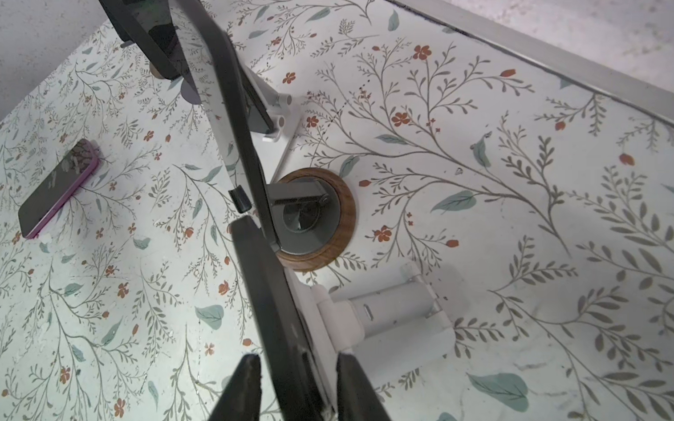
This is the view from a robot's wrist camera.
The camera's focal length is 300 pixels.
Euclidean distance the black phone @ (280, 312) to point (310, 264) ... 0.16 metres
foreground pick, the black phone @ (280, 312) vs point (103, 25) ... the black phone @ (280, 312)
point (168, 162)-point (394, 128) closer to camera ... point (394, 128)
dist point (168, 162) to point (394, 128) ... 0.27 metres
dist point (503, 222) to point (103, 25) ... 0.77 metres
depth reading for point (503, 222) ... 0.24 metres
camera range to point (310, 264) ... 0.25 metres
